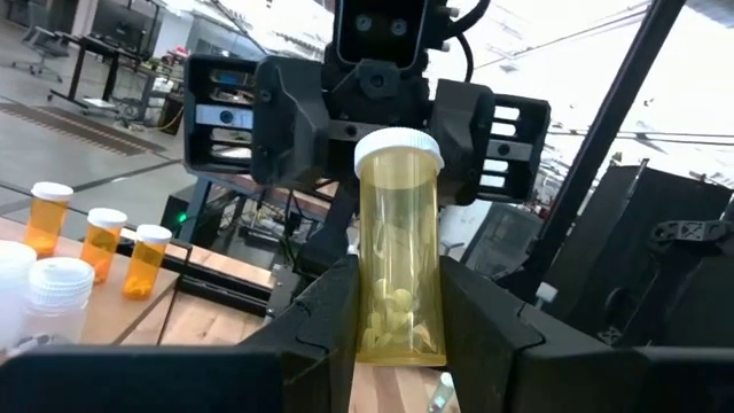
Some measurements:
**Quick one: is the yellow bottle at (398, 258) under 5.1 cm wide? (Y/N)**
Y.

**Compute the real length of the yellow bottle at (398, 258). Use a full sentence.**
At full length, the yellow bottle at (398, 258) measures close to 6.4 cm.

